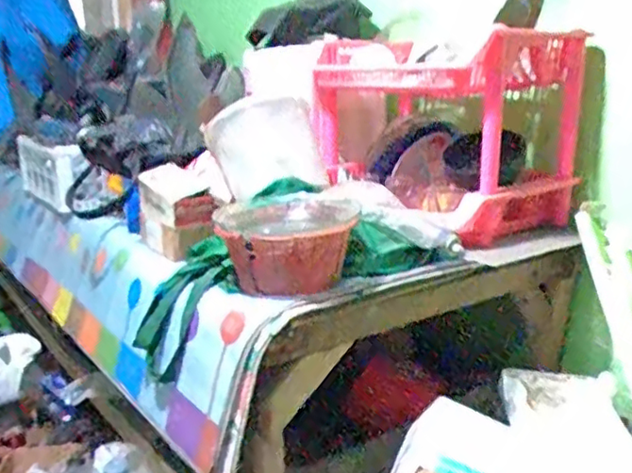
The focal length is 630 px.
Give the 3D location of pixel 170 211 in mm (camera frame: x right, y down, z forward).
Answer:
(-249, -43, 1071)

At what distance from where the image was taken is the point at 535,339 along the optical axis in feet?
3.759

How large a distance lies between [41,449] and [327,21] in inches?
45.03

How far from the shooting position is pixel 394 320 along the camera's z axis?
0.952 meters

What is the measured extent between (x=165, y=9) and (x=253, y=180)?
120.7 cm

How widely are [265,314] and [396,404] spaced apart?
33.9cm

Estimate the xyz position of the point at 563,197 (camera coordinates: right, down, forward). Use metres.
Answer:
(0.444, -0.070, 1.121)

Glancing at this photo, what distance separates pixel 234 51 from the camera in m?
2.047

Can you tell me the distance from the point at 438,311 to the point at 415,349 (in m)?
0.072

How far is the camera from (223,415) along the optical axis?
0.811 meters

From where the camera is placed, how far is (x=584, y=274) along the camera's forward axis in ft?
3.751

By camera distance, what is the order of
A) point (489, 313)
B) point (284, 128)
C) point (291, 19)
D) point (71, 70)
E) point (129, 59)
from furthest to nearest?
point (129, 59) → point (71, 70) → point (291, 19) → point (284, 128) → point (489, 313)

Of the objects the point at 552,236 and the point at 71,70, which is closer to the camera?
the point at 552,236

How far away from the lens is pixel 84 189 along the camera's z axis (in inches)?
53.17

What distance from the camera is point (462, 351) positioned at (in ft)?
3.511

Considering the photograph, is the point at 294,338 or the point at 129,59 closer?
the point at 294,338

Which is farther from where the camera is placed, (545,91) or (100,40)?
(100,40)

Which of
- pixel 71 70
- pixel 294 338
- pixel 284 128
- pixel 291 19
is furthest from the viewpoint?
pixel 71 70

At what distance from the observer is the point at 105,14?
2056 mm

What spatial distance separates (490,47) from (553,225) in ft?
1.168

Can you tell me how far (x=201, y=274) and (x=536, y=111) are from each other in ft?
2.370

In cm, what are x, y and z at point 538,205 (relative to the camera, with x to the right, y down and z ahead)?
(39.1, -5.4, 110.1)

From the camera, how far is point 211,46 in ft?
6.530
